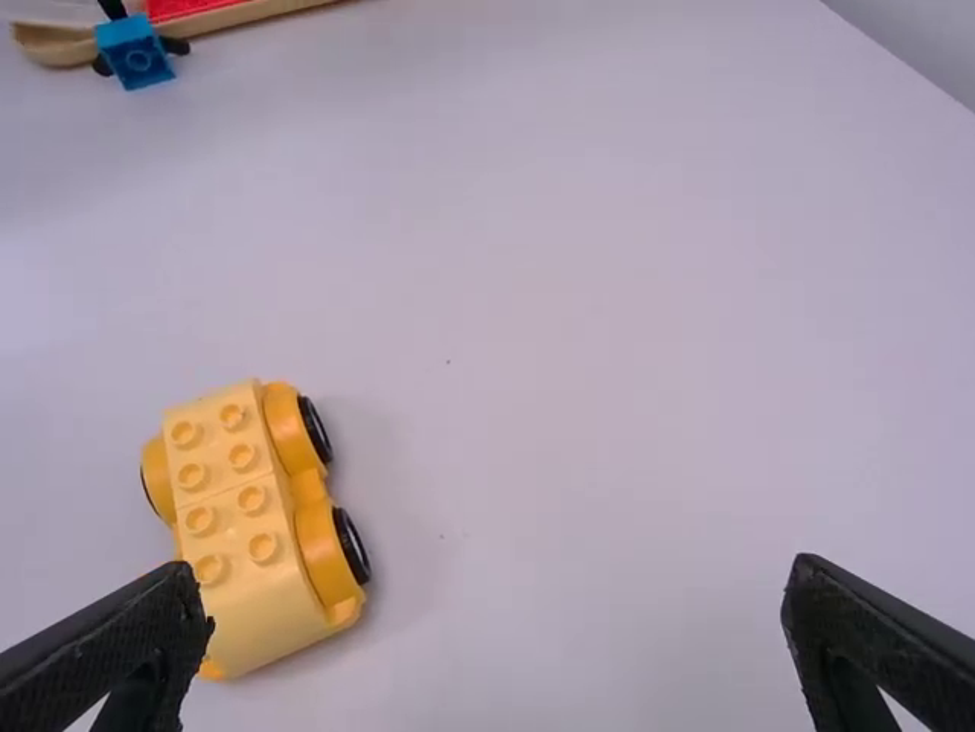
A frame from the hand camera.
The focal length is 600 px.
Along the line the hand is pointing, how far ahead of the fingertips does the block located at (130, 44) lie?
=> That'd be 34cm.
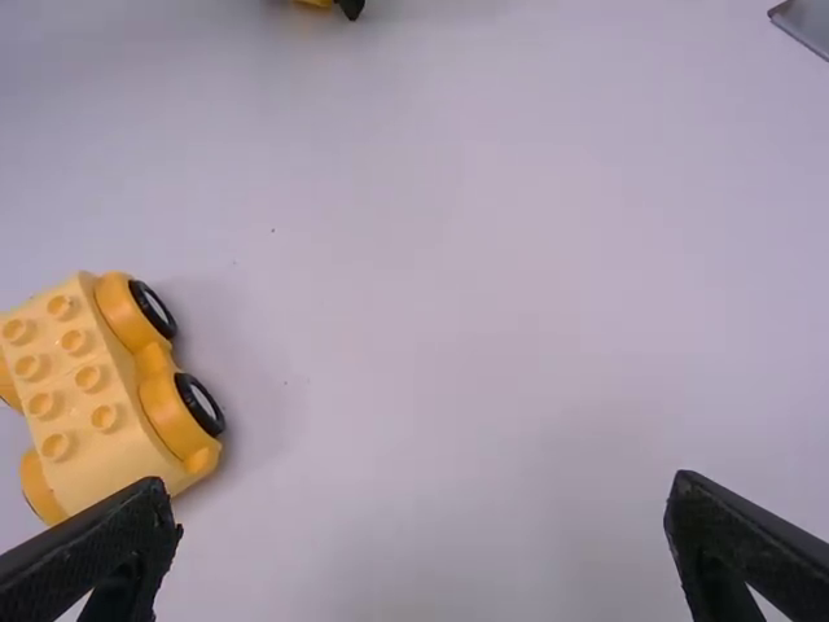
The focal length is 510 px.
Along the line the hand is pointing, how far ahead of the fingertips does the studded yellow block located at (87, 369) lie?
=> That'd be 7cm.
